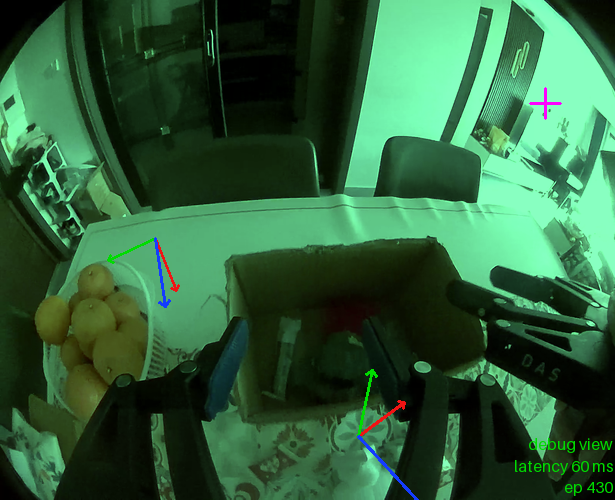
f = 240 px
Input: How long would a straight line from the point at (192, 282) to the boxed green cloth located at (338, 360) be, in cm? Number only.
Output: 26.3
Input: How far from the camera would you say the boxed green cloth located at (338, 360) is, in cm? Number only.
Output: 25.5
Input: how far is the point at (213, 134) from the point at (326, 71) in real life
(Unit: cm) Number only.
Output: 74.1
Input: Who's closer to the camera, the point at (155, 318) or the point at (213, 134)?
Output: point at (155, 318)
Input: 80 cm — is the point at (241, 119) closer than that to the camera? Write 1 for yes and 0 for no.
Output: 0
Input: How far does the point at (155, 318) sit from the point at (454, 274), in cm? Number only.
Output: 39.4
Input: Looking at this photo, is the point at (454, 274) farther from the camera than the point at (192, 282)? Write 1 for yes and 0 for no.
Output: 0
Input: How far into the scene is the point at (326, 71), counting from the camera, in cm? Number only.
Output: 101.0
